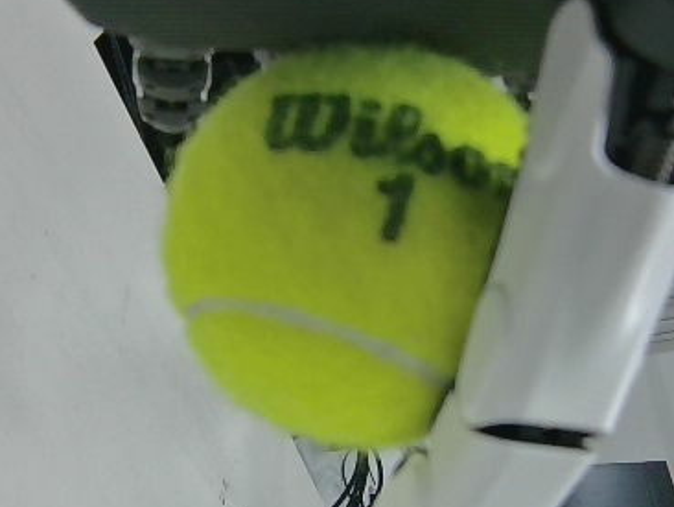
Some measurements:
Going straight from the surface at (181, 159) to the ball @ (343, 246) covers 25 mm.
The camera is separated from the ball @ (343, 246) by 96 mm.
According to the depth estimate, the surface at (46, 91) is 480 mm from the camera.
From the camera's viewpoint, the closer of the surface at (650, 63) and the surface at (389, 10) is the surface at (650, 63).
